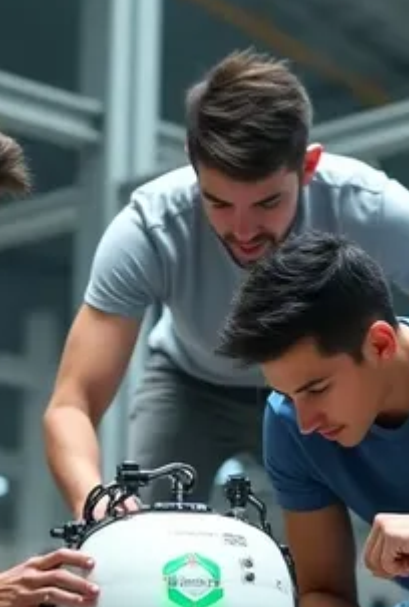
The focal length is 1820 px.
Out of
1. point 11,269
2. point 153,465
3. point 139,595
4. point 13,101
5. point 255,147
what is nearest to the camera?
point 139,595

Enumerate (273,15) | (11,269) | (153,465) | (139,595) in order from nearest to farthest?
(139,595)
(153,465)
(11,269)
(273,15)

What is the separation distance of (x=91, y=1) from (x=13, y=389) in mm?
2689

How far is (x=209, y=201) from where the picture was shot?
7.10 ft

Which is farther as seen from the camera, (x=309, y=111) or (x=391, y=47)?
(x=391, y=47)

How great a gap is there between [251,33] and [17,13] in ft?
3.44

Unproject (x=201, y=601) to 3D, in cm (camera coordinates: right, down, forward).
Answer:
(0, 27, 161)

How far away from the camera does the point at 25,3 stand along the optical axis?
7267 mm

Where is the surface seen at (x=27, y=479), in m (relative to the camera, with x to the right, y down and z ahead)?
(-0.65, 0.64, 6.59)

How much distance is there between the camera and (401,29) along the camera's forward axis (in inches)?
309

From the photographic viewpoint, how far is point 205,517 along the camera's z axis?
168cm

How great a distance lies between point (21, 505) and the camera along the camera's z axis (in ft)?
21.2

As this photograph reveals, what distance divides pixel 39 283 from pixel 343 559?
4.45 m

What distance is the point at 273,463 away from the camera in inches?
80.1

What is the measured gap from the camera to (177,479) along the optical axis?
71.5 inches

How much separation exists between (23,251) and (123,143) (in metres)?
1.88

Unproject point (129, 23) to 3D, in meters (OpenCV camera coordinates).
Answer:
(-0.18, -0.68, 4.44)

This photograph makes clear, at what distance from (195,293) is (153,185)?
16 cm

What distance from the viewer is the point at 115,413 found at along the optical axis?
3.99 meters

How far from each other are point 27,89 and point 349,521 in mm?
2263

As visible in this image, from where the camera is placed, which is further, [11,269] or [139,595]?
[11,269]

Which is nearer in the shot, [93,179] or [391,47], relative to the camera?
[93,179]

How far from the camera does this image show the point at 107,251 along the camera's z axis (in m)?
2.33
